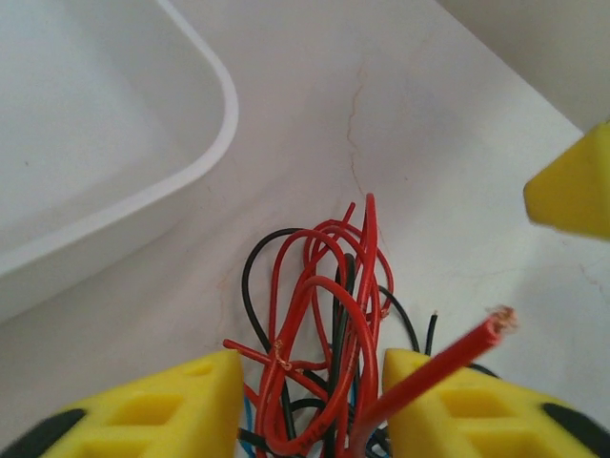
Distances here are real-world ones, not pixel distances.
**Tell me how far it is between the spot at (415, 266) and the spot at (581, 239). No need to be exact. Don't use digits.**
Eighteen centimetres

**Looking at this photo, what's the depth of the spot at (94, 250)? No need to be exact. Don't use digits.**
Twelve centimetres

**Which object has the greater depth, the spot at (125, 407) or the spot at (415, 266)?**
The spot at (415, 266)

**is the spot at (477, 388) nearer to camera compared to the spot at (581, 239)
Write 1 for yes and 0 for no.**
1

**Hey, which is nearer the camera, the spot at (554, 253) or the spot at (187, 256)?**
The spot at (187, 256)

